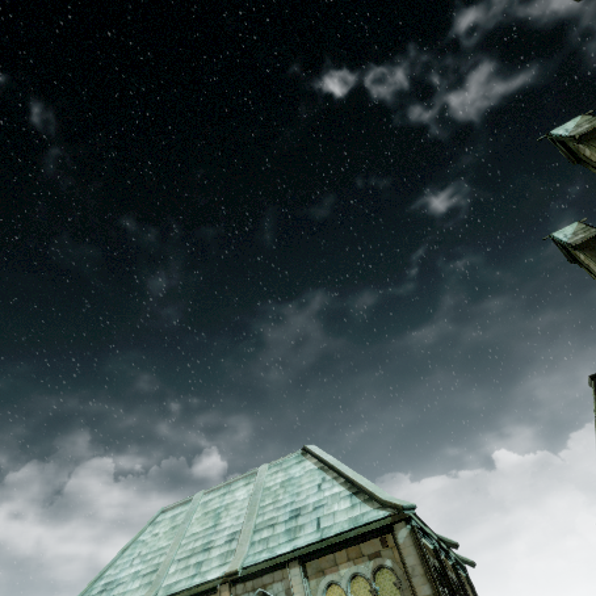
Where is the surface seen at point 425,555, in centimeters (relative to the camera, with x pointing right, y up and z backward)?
(426, -879, -1438)

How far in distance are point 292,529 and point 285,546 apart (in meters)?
1.01

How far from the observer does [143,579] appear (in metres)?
19.0

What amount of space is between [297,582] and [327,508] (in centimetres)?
306

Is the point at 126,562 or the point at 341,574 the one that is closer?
the point at 341,574

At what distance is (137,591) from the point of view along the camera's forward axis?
1844 centimetres

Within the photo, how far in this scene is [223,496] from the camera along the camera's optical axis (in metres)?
22.5

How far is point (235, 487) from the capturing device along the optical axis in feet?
74.8

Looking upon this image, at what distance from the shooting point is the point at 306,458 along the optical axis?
22.0 metres

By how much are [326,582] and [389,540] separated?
2.78 m

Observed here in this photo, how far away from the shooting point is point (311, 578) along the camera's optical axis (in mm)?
15336

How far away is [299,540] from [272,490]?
4620mm

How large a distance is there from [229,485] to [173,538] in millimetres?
4031

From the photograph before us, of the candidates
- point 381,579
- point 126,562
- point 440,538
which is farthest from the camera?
point 381,579

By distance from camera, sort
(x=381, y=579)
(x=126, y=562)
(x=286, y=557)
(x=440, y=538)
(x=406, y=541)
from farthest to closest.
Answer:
1. (x=381, y=579)
2. (x=126, y=562)
3. (x=440, y=538)
4. (x=286, y=557)
5. (x=406, y=541)

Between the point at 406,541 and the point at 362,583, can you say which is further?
the point at 362,583

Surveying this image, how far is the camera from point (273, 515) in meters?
18.8

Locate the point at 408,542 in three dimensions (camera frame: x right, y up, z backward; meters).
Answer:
(3.75, -8.52, -14.65)

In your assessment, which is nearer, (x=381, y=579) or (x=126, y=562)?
(x=126, y=562)

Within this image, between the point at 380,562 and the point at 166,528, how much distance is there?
13230mm

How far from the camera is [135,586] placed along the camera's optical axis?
61.8 ft

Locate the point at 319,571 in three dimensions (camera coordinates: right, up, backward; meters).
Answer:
(0.71, -10.17, -15.37)

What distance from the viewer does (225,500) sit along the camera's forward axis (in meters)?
22.0
